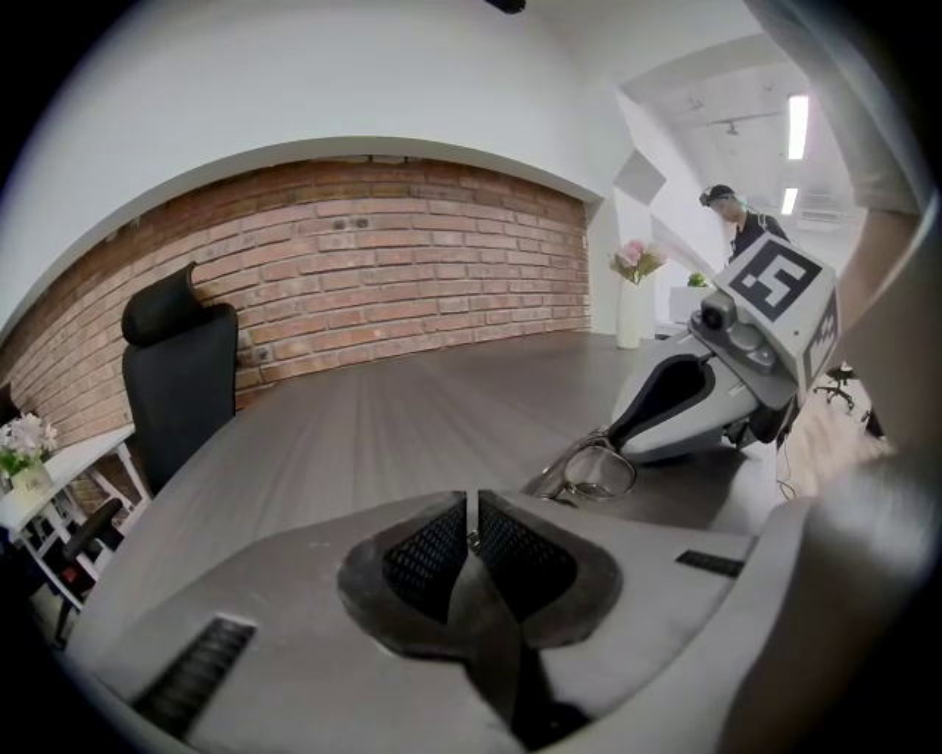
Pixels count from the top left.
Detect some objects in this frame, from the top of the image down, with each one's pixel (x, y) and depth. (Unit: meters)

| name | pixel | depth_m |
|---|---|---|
| pink flower bouquet | [635, 261] | 0.472 |
| white flower vase | [633, 315] | 0.540 |

